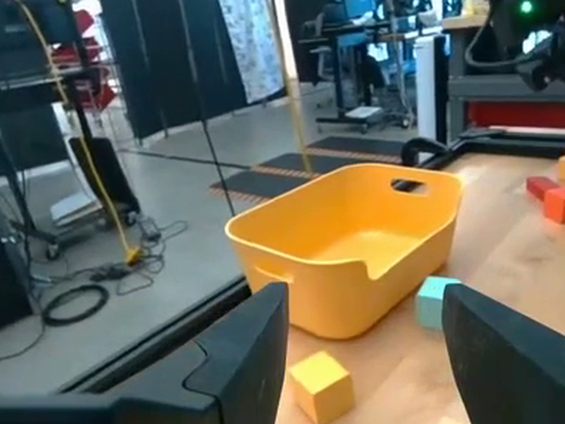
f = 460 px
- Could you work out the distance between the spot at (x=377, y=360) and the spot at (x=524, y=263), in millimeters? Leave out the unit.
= 190
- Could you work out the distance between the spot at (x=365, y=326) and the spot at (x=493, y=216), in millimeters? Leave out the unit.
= 256
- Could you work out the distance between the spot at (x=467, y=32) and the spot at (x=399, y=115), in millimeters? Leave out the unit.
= 2222
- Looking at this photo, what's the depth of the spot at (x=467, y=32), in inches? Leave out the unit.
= 85.4
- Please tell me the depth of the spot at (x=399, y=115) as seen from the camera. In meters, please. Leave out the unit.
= 4.379
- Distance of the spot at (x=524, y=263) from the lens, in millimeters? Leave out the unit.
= 415
